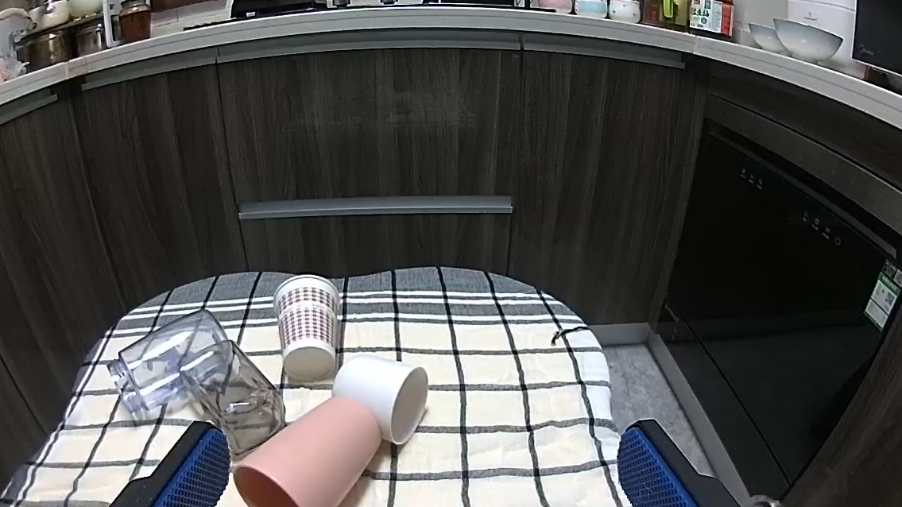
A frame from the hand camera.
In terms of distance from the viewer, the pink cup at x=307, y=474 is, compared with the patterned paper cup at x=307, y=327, closer.
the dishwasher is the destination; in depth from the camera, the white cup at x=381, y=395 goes farther
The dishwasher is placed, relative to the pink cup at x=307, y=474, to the right in this shot.
